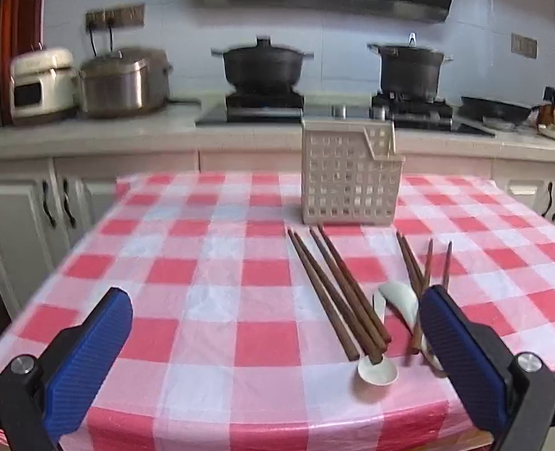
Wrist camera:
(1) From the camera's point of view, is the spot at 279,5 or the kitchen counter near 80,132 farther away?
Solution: That's the spot at 279,5.
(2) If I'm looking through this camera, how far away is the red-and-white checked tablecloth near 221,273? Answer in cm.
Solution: It's roughly 40.1 centimeters from the lens.
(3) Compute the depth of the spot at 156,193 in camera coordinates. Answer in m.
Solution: 0.632 meters.
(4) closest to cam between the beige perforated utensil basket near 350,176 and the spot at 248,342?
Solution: The spot at 248,342 is nearer the lens.
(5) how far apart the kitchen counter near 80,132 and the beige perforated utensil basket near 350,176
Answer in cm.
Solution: About 66.8 centimeters apart.
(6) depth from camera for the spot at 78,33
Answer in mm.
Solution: It's about 1069 millimeters away.
